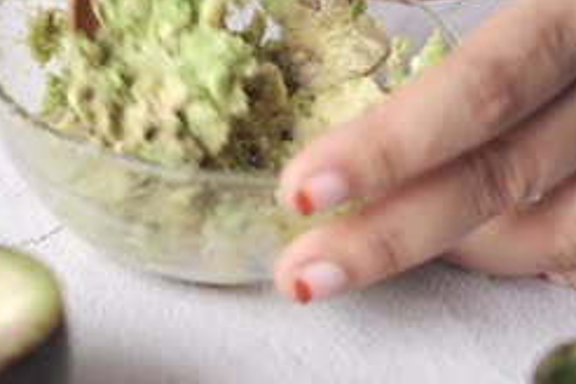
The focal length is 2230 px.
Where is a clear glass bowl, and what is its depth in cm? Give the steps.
Position in the image: (153, 193)
Opposite edges: (12, 160), (453, 43)
Span in pixels = sqrt((453 - 12)**2 + (160 - 43)**2) = 456 px
Physical span ~ 10.6 cm
Distance from the camera = focal length * physical span / span in pixels = 2230 * 10.6 / 456 = 51.8 cm
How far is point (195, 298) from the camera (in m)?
0.541
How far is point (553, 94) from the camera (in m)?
0.521
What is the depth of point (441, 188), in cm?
51.4
